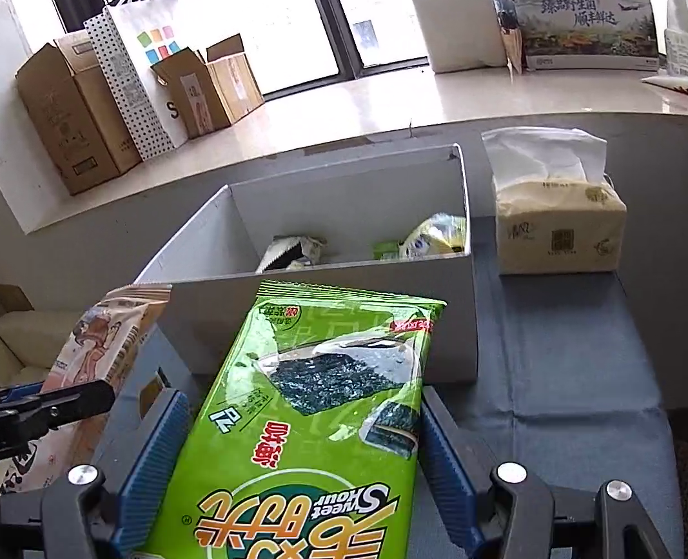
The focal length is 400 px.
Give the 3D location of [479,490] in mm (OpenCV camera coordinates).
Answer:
(29, 43, 70)

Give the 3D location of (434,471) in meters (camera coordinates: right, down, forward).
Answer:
(0.025, 0.049, 0.092)

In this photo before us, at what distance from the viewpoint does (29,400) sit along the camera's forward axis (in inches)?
5.41

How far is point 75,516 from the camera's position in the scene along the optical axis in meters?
0.050

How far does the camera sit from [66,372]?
0.634ft

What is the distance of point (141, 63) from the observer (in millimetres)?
722

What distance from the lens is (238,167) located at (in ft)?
1.729

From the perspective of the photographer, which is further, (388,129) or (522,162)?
(388,129)

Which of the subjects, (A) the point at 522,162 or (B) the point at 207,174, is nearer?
(A) the point at 522,162

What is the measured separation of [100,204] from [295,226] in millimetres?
424

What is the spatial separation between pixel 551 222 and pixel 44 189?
1084 mm

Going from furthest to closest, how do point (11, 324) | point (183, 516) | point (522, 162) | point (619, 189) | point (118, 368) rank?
point (11, 324), point (619, 189), point (522, 162), point (118, 368), point (183, 516)

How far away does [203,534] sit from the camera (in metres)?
0.078

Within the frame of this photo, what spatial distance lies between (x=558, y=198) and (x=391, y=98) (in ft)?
1.233

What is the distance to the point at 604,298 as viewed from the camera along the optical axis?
12.66 inches

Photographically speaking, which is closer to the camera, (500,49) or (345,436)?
(345,436)

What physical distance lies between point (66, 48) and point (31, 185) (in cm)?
36.4

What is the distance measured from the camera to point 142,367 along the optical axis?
41.6 centimetres

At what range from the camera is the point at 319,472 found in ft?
0.306

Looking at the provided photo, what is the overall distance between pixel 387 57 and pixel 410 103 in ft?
1.520

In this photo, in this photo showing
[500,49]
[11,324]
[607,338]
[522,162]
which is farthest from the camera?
[11,324]

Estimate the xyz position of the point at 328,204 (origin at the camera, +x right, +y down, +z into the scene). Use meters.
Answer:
(-0.017, -0.088, 0.457)

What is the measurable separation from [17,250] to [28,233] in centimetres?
11.4
